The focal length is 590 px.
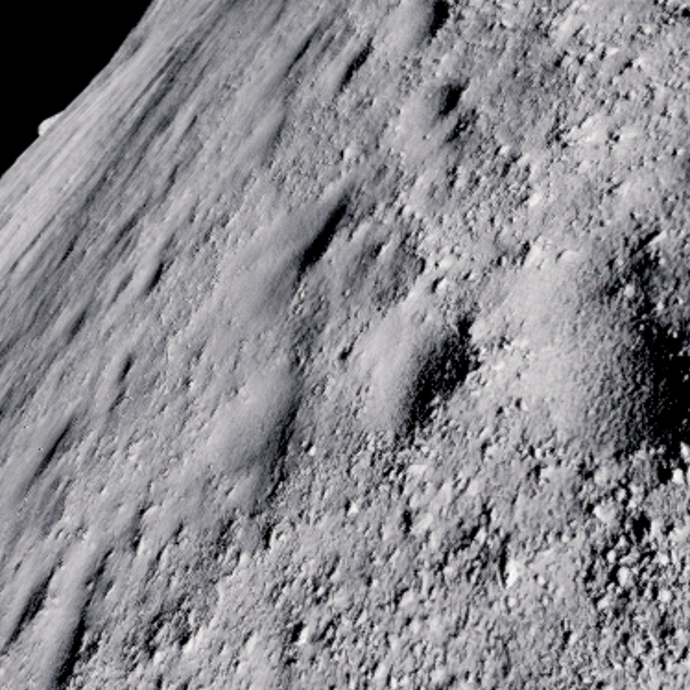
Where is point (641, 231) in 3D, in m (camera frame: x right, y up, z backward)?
(1.29, 0.52, -2.76)

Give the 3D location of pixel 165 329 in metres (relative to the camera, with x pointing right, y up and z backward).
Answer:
(-1.88, 0.18, -5.93)

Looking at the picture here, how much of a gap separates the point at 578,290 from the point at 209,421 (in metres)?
2.77

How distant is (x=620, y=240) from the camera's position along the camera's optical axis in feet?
9.21

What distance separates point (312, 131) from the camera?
5.85 meters

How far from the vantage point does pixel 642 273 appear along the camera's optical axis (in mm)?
2658

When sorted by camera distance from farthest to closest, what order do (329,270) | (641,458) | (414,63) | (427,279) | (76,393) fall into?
(76,393), (414,63), (329,270), (427,279), (641,458)

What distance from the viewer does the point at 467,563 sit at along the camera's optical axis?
99.9 inches

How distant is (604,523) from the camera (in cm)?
228

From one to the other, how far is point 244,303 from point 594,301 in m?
3.01

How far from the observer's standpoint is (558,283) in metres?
2.92

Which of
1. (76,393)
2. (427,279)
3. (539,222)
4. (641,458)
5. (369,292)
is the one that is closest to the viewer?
(641,458)

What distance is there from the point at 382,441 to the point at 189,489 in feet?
5.67

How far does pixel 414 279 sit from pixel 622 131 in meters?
1.30

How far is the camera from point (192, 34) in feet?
55.7

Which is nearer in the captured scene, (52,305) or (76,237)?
(52,305)

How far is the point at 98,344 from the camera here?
7.15 m

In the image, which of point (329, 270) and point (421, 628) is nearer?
point (421, 628)

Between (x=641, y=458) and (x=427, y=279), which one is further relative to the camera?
(x=427, y=279)

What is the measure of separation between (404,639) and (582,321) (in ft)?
5.08

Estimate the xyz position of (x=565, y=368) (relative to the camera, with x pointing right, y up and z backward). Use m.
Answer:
(0.93, -0.09, -2.68)

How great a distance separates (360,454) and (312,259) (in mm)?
1886

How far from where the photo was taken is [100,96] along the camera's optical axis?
32.4 metres
